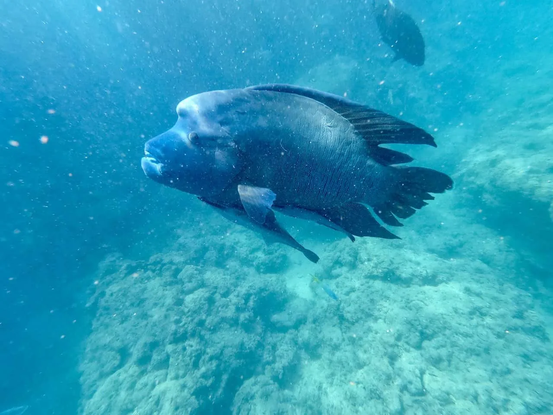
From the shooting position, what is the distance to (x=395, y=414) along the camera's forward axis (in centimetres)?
614

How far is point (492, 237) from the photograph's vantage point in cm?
1130

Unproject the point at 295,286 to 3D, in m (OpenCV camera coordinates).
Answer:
(0.97, 4.11, 12.20)

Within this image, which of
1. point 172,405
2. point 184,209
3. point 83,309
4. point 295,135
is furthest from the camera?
point 184,209

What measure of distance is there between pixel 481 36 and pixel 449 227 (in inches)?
1301

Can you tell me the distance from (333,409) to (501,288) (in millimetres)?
7590

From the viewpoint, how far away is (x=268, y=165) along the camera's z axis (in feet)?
3.99

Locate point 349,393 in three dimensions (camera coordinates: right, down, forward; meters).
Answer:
(2.16, 5.50, 6.97)

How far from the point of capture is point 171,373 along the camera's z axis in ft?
23.7

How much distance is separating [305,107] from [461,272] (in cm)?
1158

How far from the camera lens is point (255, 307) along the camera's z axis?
9727 millimetres

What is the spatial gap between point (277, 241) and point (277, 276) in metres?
11.3

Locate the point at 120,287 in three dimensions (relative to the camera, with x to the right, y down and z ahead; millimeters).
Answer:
(-7550, 3885, 11406)

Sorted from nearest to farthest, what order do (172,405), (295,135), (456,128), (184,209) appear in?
(295,135) < (172,405) < (184,209) < (456,128)

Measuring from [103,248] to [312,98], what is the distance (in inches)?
681

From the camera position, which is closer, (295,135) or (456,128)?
(295,135)

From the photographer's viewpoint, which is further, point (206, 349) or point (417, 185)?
point (206, 349)

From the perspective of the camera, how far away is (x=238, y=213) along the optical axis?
135cm

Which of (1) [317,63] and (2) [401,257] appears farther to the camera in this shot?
(1) [317,63]

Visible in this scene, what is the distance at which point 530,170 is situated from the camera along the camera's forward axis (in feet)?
33.7

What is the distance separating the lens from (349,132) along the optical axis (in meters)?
1.27

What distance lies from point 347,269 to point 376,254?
1411 millimetres

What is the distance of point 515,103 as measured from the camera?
19344 millimetres
